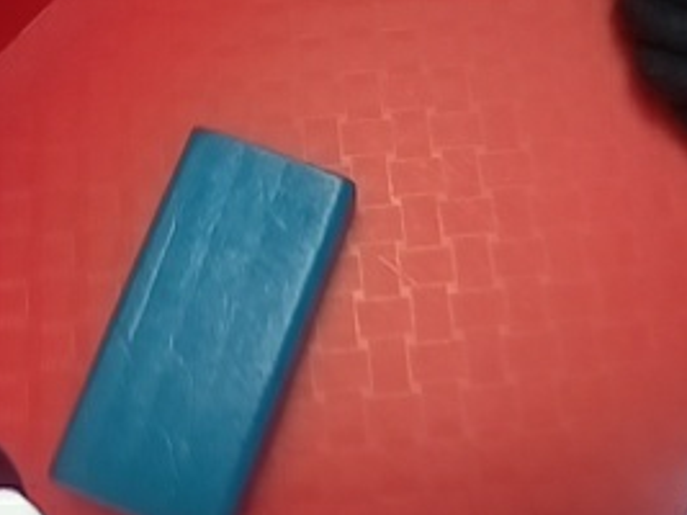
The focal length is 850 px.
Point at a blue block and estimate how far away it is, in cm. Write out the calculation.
Pixel: (207, 333)
Opposite edges: (119, 303), (292, 369)
Apparent size = sqrt((292 - 119)^2 + (369 - 303)^2) = 185 px
Physical size ≈ 3.0 cm
Distance = focal length * physical size / apparent size = 850 * 3.0 / 185 = 13.8 cm
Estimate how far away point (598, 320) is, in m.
0.152
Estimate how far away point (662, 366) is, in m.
0.150
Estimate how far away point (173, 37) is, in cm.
16.5
